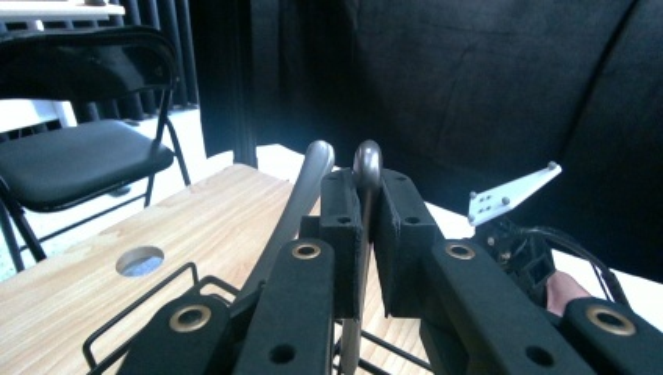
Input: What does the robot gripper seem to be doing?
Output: It seems to be gripping a metal utensil-like object over a black wire rack.
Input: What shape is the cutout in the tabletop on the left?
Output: Round
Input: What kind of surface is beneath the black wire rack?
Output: The rack is on a light wood-grain tabletop.
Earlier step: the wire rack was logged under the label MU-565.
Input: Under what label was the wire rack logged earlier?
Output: The wire rack was logged under the label MU-565.
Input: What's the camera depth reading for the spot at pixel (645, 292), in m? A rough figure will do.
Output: 1.04 m
